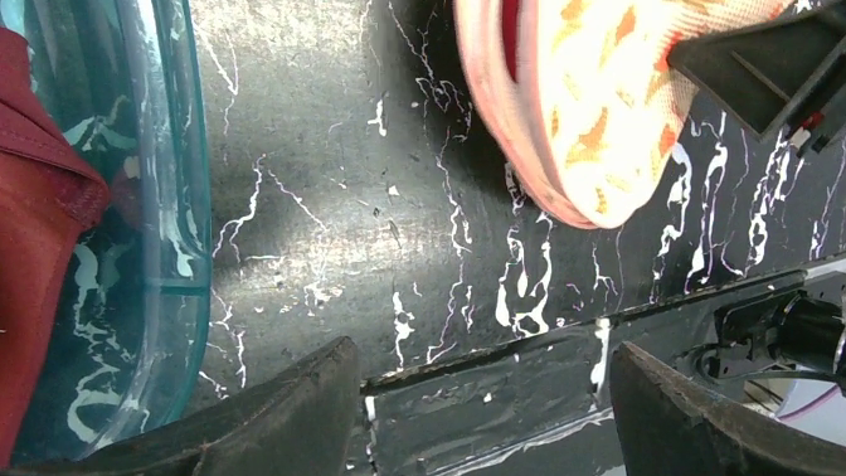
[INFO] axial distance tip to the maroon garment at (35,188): 5.2 centimeters
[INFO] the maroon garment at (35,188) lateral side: left
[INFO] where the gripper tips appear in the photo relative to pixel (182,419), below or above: above
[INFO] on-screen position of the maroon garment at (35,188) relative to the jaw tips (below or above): above
